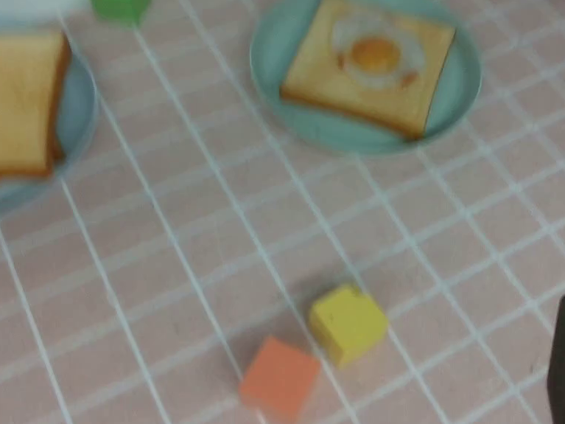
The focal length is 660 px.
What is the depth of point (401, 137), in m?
0.52
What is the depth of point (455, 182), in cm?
51.7
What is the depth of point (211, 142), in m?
0.51
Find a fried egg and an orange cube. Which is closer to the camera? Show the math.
Fried egg: pixel (378, 51), depth ~ 53.6 cm
Orange cube: pixel (280, 379), depth ~ 37.3 cm
Comparison: 37.3 < 53.6
Closer: orange cube
